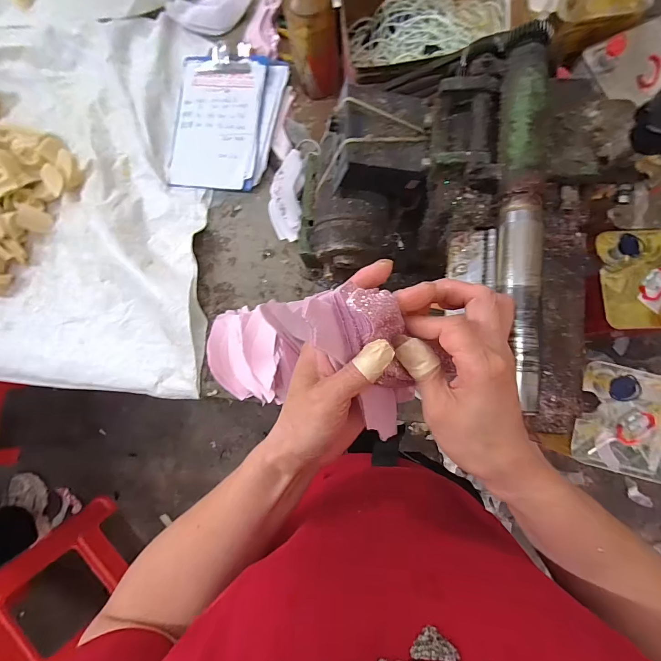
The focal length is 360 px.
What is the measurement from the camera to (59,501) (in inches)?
50.14

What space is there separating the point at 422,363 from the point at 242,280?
0.420 metres

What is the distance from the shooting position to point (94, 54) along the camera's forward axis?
2.029 feet

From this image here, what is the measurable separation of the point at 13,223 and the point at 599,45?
1.397m

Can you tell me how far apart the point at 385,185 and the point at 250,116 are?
0.314m

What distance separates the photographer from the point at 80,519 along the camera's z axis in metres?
1.144

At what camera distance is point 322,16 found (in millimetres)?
468

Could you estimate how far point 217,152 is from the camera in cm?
58.5

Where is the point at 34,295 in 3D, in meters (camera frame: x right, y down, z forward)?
(-0.507, -0.060, 0.611)

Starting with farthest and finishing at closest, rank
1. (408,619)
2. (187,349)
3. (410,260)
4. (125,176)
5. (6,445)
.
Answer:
(6,445) → (125,176) → (187,349) → (410,260) → (408,619)

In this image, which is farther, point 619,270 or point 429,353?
point 619,270

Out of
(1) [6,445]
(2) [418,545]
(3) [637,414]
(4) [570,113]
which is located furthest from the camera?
(1) [6,445]

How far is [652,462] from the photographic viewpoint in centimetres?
82.9

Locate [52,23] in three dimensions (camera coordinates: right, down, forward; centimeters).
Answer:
(-48.5, -53.4, 62.2)

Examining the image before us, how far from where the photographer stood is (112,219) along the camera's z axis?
55.6 cm

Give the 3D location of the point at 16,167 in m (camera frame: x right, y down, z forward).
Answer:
(-0.521, -0.270, 0.593)

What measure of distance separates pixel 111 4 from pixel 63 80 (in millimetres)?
158

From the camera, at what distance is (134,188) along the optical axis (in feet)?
1.986

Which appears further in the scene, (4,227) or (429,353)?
(4,227)

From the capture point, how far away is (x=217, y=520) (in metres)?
0.246

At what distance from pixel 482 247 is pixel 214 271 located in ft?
1.356

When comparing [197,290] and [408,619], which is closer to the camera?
[408,619]

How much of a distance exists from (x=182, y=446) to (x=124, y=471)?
24.1 centimetres
